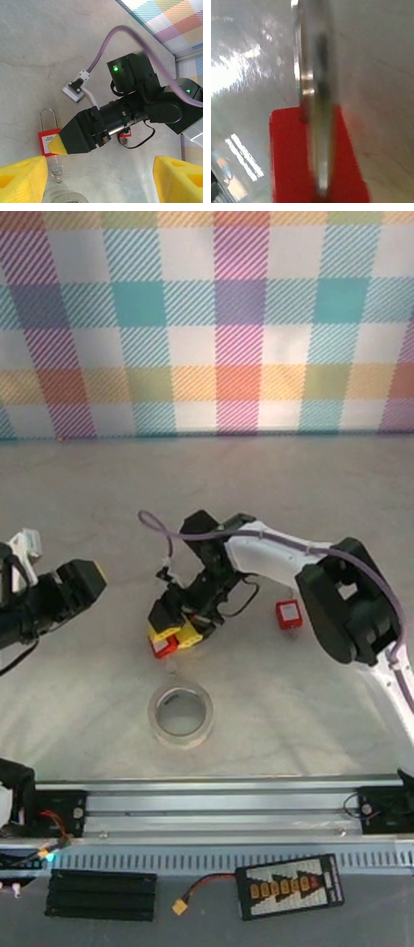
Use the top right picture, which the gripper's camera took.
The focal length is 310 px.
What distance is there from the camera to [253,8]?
0.337 feet

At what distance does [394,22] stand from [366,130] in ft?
0.107

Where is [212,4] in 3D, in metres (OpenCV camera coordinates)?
(-0.043, -0.042, 0.128)

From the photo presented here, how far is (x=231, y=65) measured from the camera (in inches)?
5.56

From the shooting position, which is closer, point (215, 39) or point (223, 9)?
point (223, 9)

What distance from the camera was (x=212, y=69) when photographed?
0.166 m

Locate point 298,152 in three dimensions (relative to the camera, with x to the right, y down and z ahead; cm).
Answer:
(-0.3, 1.3, 7.5)

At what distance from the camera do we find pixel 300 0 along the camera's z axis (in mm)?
78

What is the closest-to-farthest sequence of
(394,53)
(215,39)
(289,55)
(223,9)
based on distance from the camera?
(394,53) → (289,55) → (223,9) → (215,39)

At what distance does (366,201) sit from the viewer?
0.065 m

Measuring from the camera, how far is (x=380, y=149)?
0.279 feet

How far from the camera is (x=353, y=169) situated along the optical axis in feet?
0.232

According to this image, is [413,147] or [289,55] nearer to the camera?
[413,147]

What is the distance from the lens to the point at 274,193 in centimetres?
6.8

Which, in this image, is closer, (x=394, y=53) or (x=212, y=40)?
(x=394, y=53)

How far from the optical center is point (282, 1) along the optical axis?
3.50 inches

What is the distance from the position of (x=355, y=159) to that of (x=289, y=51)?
4.2 centimetres

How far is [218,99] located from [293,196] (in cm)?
12.9

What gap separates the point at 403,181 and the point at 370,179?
0.044ft

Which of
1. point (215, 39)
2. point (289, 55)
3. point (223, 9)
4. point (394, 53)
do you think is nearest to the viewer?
point (394, 53)

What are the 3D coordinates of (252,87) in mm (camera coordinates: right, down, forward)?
(-27, -6, 134)

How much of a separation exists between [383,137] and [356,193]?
2.0 cm
